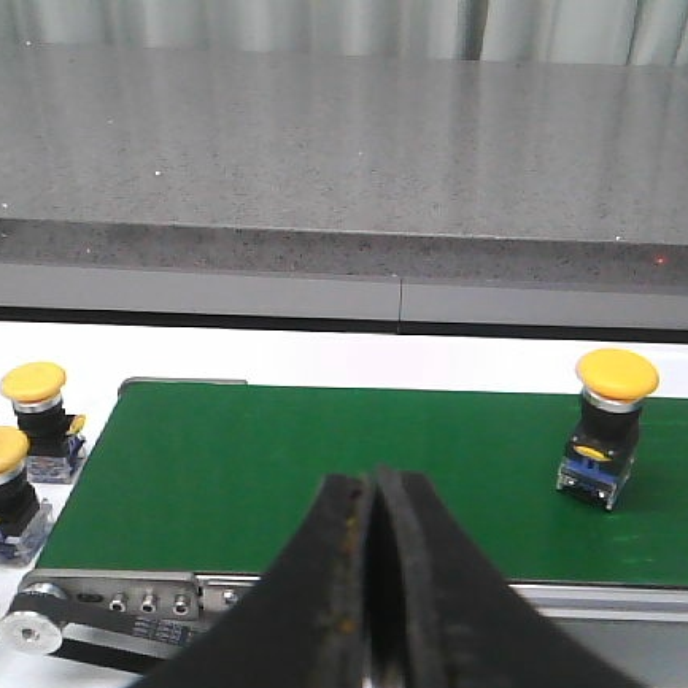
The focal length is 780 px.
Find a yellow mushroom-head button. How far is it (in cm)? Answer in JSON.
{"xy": [34, 382], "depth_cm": 47.7}
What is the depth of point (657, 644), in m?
0.414
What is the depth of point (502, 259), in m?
0.626
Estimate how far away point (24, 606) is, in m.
0.337
